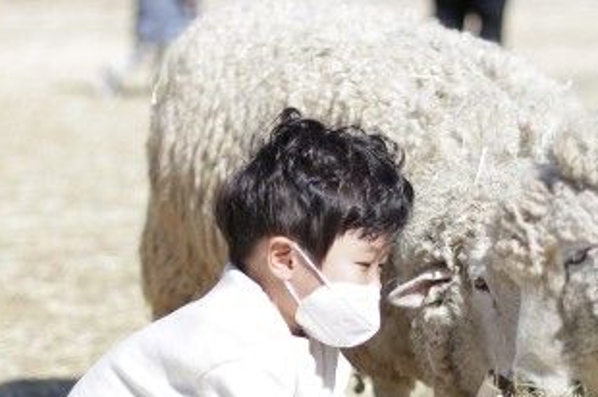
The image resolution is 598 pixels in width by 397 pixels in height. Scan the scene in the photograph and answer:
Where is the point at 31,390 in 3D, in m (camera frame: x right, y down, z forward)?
(-0.88, 0.64, 5.37)

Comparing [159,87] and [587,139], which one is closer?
[587,139]

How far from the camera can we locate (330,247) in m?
3.26

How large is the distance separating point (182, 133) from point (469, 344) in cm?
126

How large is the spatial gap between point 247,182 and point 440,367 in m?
0.71

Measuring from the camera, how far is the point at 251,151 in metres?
4.14

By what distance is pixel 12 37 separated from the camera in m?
17.9

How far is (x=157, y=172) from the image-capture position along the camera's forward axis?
184 inches

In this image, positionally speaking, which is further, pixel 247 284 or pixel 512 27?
pixel 512 27

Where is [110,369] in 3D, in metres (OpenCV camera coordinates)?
(-0.38, 0.35, 3.30)

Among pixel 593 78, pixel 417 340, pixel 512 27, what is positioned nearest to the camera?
pixel 417 340

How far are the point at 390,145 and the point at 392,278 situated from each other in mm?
328

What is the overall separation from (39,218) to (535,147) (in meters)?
4.83

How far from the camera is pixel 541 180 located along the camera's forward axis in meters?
3.20

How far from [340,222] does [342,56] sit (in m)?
1.06

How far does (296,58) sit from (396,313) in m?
0.84

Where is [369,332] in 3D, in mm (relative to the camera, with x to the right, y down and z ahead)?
(146, 279, 3313)

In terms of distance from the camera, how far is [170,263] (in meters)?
4.67

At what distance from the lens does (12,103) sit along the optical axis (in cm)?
1248

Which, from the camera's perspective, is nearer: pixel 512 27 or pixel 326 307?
pixel 326 307

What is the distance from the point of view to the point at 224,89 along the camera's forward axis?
14.5 feet

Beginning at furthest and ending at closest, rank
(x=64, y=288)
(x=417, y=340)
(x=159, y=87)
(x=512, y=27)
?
(x=512, y=27) > (x=64, y=288) > (x=159, y=87) > (x=417, y=340)

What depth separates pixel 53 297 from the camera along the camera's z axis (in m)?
6.55
